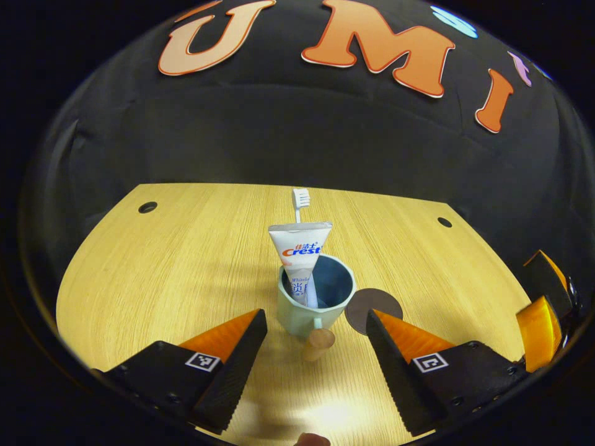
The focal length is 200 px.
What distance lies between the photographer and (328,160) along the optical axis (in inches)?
20.36

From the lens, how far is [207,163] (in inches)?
20.15

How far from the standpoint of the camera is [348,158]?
1.680 ft

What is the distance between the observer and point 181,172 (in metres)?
0.524

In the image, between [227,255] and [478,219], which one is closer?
[227,255]

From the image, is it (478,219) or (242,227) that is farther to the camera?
(478,219)

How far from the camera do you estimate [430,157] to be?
1.619 feet

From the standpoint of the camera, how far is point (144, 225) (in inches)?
14.65

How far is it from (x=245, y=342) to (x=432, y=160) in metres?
0.690

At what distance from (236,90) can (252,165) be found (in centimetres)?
24.2

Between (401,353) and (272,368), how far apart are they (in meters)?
0.185

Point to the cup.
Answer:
[313,303]

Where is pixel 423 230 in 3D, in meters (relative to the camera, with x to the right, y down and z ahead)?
(0.356, 0.023, 0.480)

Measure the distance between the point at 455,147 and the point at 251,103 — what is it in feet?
2.085

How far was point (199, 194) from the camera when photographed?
510 mm

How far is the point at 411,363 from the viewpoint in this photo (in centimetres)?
5.9

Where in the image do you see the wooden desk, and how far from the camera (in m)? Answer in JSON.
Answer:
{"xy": [165, 266], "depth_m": 0.292}

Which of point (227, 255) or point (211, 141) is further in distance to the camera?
point (211, 141)

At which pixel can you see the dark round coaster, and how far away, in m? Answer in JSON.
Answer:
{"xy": [372, 302], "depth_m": 0.275}

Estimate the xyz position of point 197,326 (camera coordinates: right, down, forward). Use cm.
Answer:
(-14.2, 16.0, 21.3)
